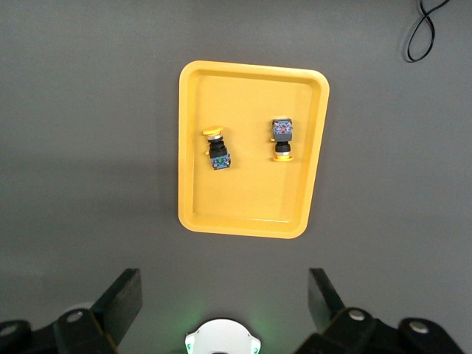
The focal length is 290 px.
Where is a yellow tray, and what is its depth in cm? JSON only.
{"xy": [259, 197], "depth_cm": 59.6}
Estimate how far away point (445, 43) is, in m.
0.495
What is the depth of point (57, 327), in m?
0.100
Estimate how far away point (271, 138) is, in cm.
55.5
